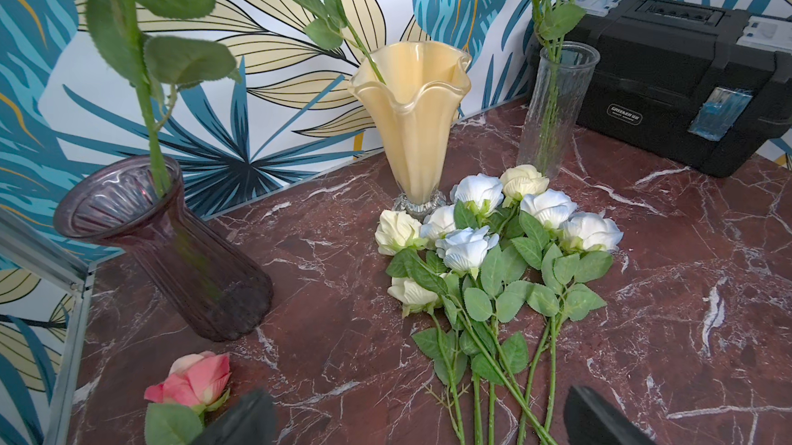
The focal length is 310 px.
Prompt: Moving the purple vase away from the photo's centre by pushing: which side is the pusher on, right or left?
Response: Right

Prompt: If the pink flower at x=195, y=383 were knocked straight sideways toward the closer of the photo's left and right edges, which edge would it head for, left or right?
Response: Left

